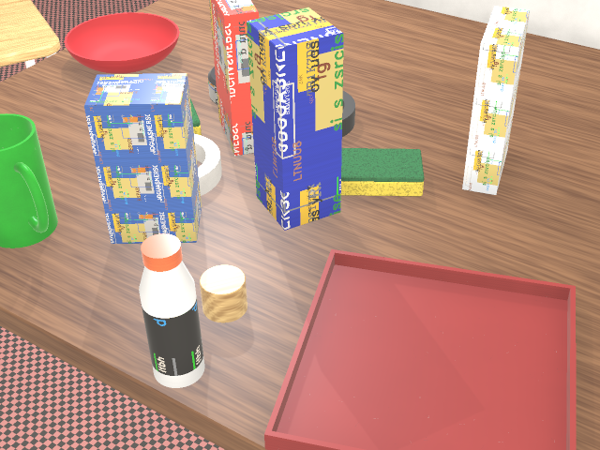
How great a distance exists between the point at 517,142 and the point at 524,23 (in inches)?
7.27

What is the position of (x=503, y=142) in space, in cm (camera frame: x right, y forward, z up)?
(21.2, 86.6, 8.6)

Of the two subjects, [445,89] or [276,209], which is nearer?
[276,209]

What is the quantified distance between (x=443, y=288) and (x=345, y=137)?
28.9cm

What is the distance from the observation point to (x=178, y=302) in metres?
0.642

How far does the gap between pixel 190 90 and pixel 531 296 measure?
0.548 m

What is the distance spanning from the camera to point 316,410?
67.1 centimetres

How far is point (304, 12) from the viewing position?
0.799 meters

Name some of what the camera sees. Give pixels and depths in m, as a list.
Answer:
- mug (23, 186): 0.812 m

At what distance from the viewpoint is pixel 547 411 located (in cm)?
66.7

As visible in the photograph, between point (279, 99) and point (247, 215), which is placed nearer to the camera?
point (279, 99)

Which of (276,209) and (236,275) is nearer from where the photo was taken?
(236,275)

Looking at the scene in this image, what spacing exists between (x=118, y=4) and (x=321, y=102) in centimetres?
287.1

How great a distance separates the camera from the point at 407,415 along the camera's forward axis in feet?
2.183

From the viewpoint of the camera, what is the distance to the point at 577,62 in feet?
3.790

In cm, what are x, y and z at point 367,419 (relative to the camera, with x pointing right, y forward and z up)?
(5.3, 66.3, -15.5)

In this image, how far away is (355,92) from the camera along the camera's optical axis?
3.599 feet

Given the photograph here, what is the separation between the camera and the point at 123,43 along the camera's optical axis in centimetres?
121.1
